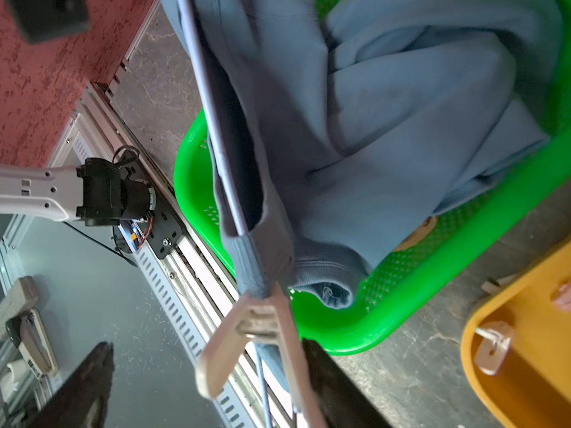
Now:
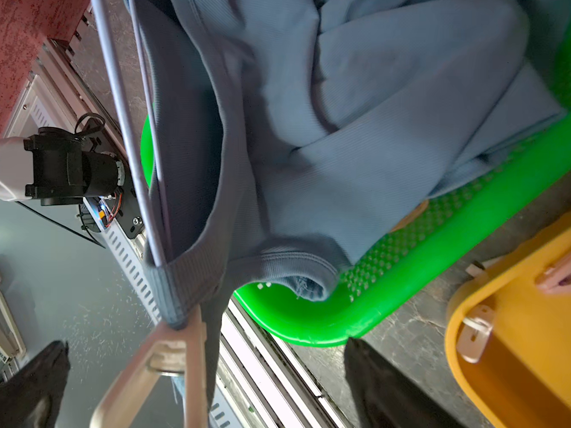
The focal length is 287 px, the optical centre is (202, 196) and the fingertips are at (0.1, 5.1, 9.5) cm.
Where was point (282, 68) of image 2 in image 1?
[300, 101]
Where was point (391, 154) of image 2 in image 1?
[399, 175]
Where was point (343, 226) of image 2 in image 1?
[360, 237]
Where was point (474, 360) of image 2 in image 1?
[492, 372]
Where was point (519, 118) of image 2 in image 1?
[510, 143]
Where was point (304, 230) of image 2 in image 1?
[323, 244]
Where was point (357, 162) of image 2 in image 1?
[368, 182]
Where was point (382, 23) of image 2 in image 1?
[387, 65]
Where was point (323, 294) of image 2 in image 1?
[347, 300]
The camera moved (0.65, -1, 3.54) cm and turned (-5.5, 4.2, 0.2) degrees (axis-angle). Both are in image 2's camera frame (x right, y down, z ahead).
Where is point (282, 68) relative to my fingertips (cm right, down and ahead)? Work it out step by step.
Same point in image 1: (300, 101)
Lens distortion: small
Corrected for the turn = (300, 101) rotated by (5.5, -4.2, -0.2) degrees = (280, 72)
Disparity in y = 72 - 68 = 4 px, too small to triangulate
Depth ~ 23.6 cm
Right of the camera ~ 6.6 cm
Down from the camera ~ -9.8 cm
From the fingertips = (right, down, depth) - fingertips = (6.6, -9.8, 23.6) - (0.1, 5.1, 9.5) = (6.5, -14.9, 14.1) cm
Would closing now pinch that exact spot? no
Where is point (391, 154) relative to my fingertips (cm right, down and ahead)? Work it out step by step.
Same point in image 1: (399, 175)
Lens distortion: small
Corrected for the turn = (399, 175) rotated by (5.5, -4.2, -0.2) degrees = (371, 148)
Disparity in x = 371 - 391 = -20 px
Pixels from centre = 371 - 202 = 169 px
Depth = (focal length * move right - pixels from centre * move ahead) / disparity = (287 * 0.65 - 169 * 3.54) / (-20) = (186.55 - 598.26) / (-20) = -411.71 / (-20) = 20.6 cm
Right of the camera ~ 13.6 cm
Down from the camera ~ -2.8 cm
From the fingertips = (right, down, depth) - fingertips = (13.6, -2.8, 20.6) - (0.1, 5.1, 9.5) = (13.5, -7.9, 11.1) cm
Would closing now pinch that exact spot? no
